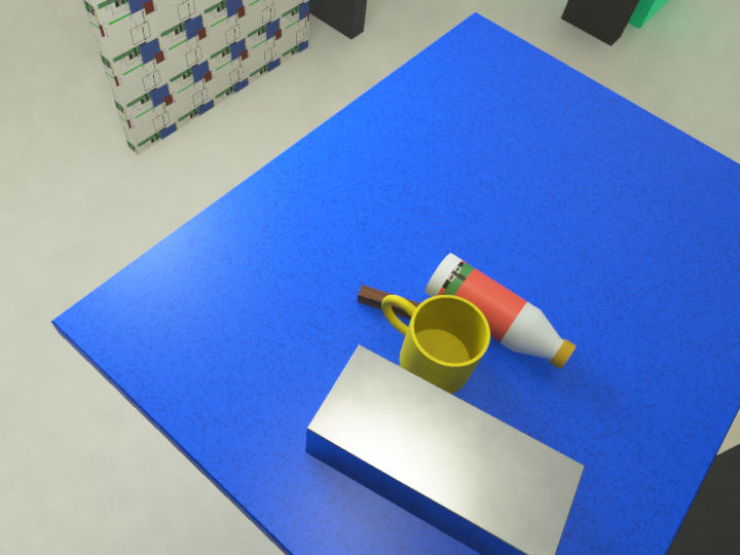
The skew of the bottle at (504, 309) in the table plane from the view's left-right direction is 36 deg.
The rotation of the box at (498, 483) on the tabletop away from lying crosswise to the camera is 28 deg.
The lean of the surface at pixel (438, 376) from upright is 0 deg.
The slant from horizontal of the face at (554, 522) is 0 deg.
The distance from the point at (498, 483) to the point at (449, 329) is 18.4 centimeters.
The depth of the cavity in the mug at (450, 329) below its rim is 6.7 centimeters.
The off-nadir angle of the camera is 33 deg.
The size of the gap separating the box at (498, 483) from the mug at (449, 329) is 1.8 centimeters.
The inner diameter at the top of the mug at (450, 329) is 7.1 centimeters.
